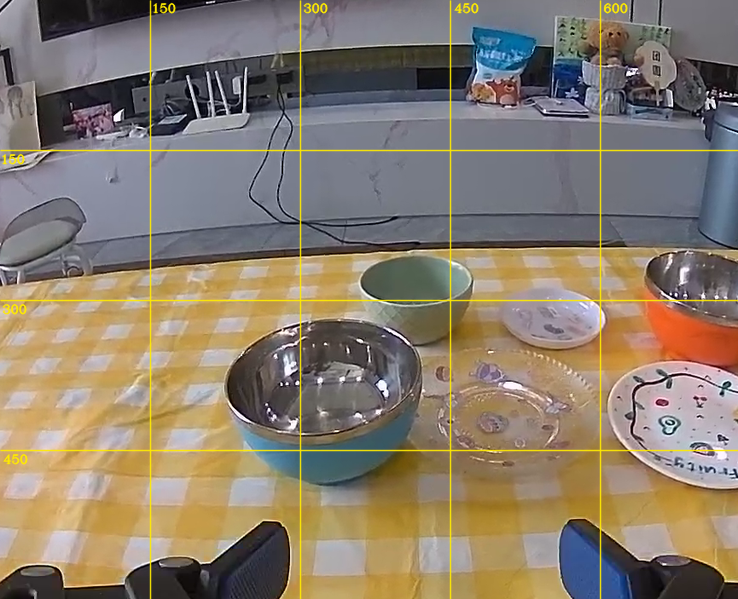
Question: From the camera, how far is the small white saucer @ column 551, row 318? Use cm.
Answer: 57.5 centimeters

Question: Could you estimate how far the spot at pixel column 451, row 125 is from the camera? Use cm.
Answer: 177.4 centimeters

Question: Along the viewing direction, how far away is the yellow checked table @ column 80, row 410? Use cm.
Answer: 50.6 centimeters

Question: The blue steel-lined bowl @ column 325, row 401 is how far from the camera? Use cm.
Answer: 43.2 centimeters

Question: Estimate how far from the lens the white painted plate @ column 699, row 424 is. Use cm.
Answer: 42.7 centimeters

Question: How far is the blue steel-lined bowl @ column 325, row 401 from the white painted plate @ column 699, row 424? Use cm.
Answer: 27.9 centimeters

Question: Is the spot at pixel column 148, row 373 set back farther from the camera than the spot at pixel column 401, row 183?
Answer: no

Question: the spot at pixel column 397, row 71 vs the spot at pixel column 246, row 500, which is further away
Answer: the spot at pixel column 397, row 71

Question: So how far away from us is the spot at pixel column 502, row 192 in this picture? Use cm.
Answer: 185.4 centimeters

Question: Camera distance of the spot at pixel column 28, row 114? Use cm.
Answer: 198.0 centimeters

